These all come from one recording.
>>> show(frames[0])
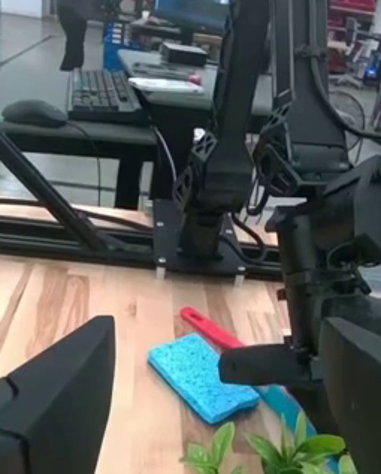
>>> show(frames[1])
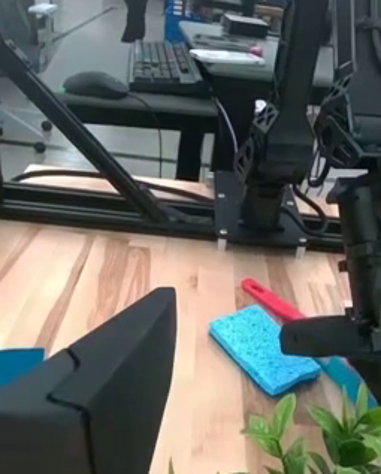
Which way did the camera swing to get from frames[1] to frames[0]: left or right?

right

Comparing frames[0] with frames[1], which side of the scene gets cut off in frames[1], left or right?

right

